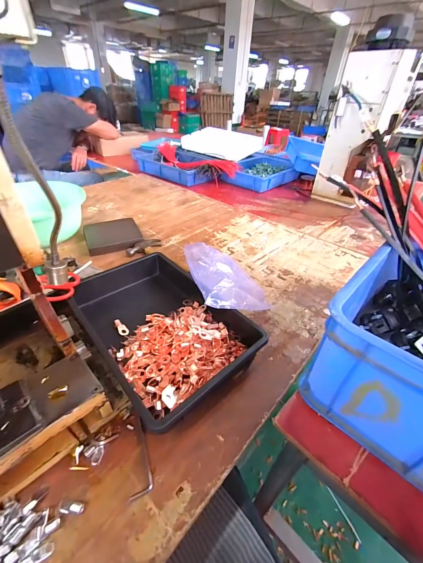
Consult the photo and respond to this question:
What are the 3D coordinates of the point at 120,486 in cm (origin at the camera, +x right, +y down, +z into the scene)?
(-11.8, 26.6, 32.5)

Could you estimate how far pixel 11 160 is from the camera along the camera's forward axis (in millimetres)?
1393

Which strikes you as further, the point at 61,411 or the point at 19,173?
the point at 19,173

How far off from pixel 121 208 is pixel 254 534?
3.350 ft

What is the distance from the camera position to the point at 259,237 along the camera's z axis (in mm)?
867

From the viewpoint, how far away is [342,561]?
29.48 inches

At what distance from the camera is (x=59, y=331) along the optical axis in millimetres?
387

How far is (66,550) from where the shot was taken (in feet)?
0.918

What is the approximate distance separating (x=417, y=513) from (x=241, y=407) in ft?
0.796

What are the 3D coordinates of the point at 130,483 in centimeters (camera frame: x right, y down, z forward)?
(-10.6, 26.4, 32.8)

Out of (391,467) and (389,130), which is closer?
(391,467)

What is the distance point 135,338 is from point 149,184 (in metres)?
0.964

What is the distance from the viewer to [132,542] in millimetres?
286

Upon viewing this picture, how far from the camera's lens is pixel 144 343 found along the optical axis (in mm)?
476

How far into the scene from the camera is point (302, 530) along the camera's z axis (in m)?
0.807

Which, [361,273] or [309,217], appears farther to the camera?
[309,217]

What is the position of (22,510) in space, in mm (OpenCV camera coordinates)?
(-225, 273, 298)

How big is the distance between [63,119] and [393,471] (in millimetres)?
1958

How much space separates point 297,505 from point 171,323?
829mm

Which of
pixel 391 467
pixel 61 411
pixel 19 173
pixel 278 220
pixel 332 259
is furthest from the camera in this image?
pixel 19 173

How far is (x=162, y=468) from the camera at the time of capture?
0.343 m

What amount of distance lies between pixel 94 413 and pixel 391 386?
40.7 centimetres

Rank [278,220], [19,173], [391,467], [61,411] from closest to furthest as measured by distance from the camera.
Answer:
[61,411] < [391,467] < [278,220] < [19,173]
